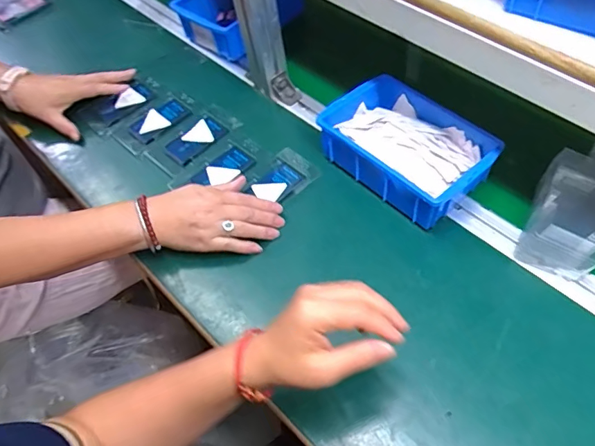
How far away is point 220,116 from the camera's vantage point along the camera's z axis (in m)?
0.70

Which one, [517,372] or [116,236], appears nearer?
[517,372]

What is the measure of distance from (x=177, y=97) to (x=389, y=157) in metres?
0.35

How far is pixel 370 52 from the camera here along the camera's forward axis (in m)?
1.02

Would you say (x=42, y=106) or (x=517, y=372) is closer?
(x=517, y=372)

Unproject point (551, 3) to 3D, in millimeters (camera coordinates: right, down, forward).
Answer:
(218, -189, 388)

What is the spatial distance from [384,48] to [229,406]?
0.84 meters

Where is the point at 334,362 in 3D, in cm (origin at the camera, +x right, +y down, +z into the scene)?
(2.9, 10.8, 36.4)

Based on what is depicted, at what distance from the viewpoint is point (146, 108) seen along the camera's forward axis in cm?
73.3

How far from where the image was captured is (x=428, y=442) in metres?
0.43

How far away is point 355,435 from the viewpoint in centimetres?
44.5

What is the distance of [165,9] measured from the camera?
2.862 feet

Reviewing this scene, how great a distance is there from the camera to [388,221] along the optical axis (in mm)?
572

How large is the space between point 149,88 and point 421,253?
0.49 metres

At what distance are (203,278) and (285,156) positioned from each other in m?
0.20

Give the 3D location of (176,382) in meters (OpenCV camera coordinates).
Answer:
(-0.106, 0.141, 0.426)

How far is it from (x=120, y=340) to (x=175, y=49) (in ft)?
1.78

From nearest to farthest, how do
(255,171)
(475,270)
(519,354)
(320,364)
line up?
(320,364)
(519,354)
(475,270)
(255,171)

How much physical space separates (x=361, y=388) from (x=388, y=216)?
20.9 centimetres

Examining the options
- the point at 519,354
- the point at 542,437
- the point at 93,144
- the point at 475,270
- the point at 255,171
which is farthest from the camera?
the point at 93,144

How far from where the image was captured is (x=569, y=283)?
50.3 centimetres

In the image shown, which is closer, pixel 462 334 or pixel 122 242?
pixel 462 334

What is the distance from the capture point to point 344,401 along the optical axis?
1.537 ft
